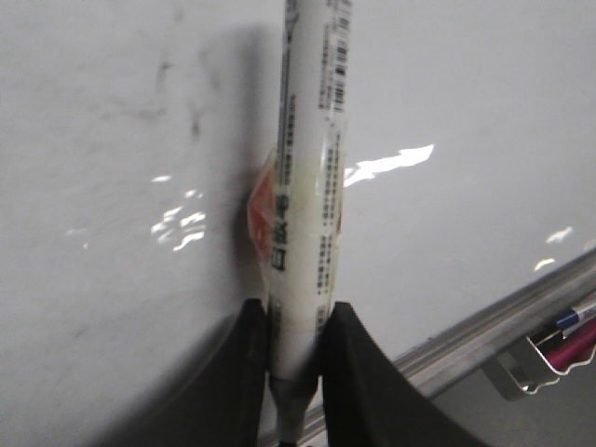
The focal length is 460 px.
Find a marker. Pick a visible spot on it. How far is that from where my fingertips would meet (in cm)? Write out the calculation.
Where the fingertips would meet: pixel (296, 335), depth: about 11.6 cm
Marker: pixel (309, 157), depth: about 10.4 cm
Forward = object depth - fingertip depth = 10.4 - 11.6 = -1.2 cm
Right of the fingertips: about 0.3 cm
Down from the fingertips: about -4.4 cm
Straight-line distance = sqrt(forward^2 + right^2 + down^2) = sqrt((-1.2)^2 + 0.3^2 + (-4.4)^2) = 4.6 cm
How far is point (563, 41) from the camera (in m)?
0.208
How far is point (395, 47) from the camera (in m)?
0.160
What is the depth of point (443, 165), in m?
0.176
